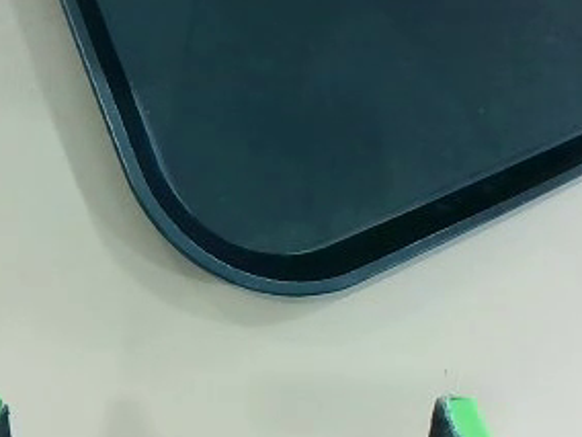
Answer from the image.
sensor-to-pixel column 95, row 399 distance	22.3 cm
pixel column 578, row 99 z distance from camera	31.2 cm
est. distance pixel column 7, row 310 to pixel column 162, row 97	8.6 cm
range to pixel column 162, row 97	24.1 cm
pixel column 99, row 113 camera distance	23.6 cm
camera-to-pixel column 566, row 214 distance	30.1 cm
